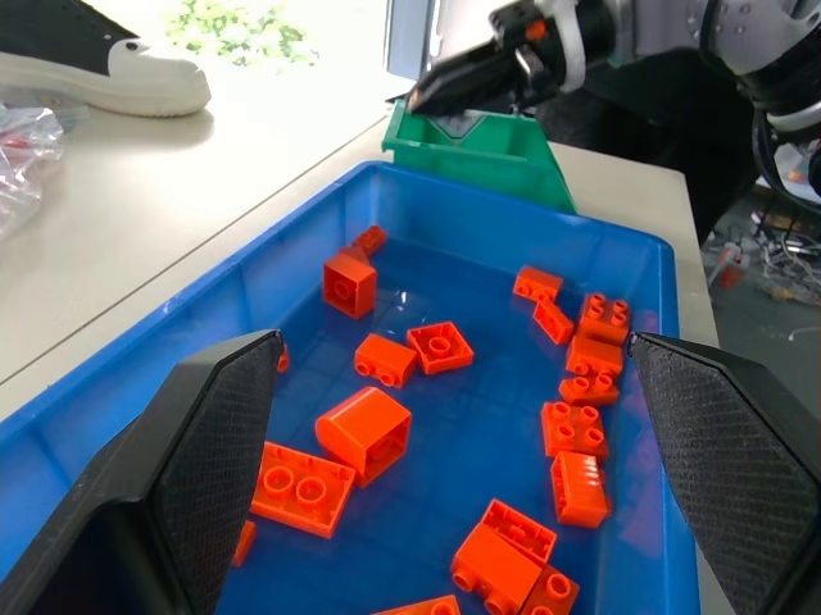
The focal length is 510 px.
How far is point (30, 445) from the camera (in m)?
0.169
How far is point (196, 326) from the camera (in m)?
0.233
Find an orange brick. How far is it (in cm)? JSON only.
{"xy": [363, 432], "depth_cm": 21.4}
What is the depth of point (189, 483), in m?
0.063
